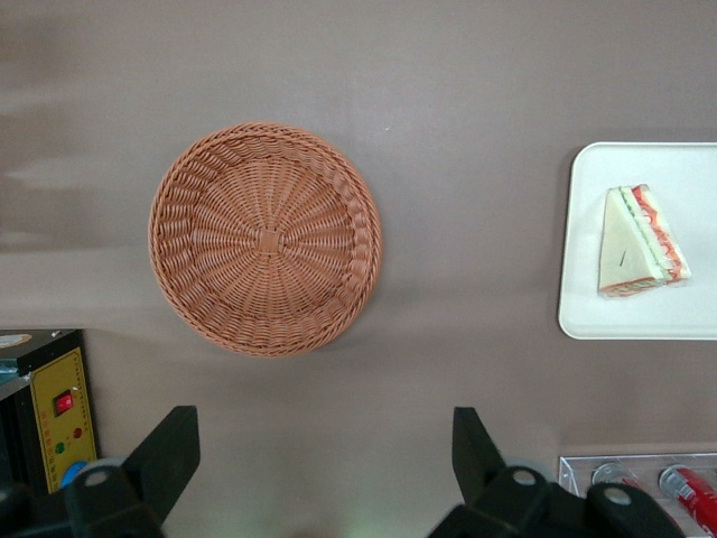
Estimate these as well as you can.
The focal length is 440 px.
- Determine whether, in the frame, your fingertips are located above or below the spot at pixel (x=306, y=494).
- Above.
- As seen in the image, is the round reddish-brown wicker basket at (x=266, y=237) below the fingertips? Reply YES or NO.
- NO.
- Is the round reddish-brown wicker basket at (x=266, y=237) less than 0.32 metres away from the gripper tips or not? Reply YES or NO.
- NO.
